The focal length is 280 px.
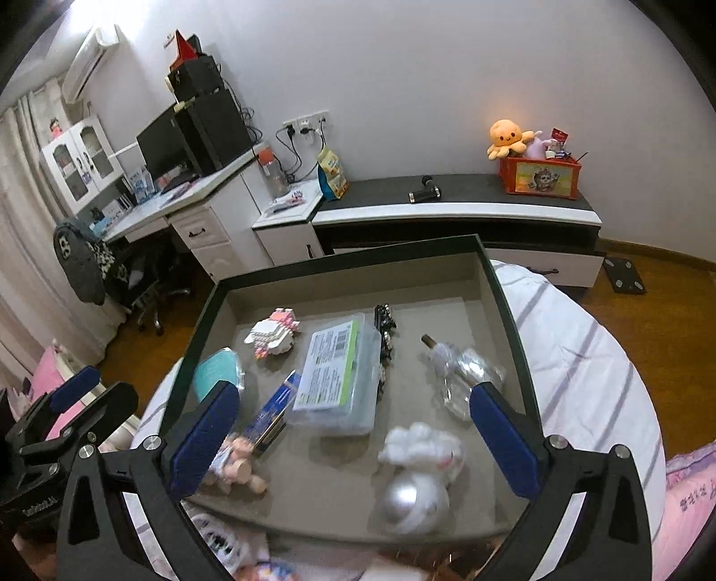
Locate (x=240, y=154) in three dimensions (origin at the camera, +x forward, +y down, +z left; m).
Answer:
(1.092, -0.724, 0.532)

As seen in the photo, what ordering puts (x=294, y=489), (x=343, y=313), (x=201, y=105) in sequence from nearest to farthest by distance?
(x=294, y=489) → (x=343, y=313) → (x=201, y=105)

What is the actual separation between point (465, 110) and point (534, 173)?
0.383 meters

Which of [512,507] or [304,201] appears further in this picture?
[304,201]

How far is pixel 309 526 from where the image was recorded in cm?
15.3

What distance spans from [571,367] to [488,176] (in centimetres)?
113.5

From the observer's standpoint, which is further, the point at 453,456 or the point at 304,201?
the point at 304,201

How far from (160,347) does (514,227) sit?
203.4 cm

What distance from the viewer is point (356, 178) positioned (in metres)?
1.260

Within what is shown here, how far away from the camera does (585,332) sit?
18.6 centimetres

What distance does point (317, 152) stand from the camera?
1.183 metres

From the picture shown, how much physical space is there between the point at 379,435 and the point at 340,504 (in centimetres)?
6.1

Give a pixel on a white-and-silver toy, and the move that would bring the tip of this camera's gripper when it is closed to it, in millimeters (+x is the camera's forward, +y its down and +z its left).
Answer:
[416,474], offset (1, 57, -34)

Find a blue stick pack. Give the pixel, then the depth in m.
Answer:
[271, 414], 0.208 m

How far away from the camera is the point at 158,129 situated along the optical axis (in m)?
1.022

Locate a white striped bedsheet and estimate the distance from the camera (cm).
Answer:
(582, 358), 17.3 cm

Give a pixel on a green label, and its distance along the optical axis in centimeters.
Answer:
(336, 373), 18.6 centimeters

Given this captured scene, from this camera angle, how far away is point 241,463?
0.161m

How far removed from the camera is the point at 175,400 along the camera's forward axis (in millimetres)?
202

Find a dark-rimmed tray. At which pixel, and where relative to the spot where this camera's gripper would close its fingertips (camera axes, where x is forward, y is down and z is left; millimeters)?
[501, 304], offset (52, -38, -108)

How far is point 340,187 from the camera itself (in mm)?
1183

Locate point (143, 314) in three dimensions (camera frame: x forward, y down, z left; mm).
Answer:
(1656, 59, 1579)

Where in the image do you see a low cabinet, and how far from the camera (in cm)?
(448, 210), 90.5 cm
